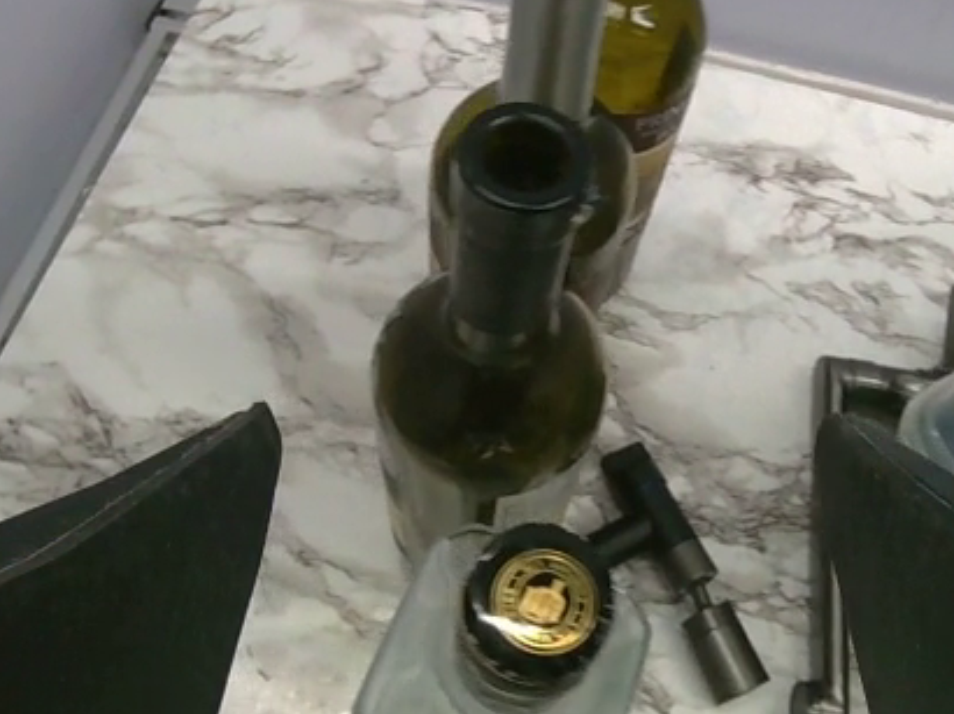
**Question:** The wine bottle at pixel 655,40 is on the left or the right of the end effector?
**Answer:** Right

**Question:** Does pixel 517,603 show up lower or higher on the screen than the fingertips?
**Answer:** Lower

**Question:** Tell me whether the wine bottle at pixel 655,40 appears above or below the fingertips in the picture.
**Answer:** Above

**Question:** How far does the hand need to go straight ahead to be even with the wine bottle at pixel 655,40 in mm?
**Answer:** Around 224 millimeters

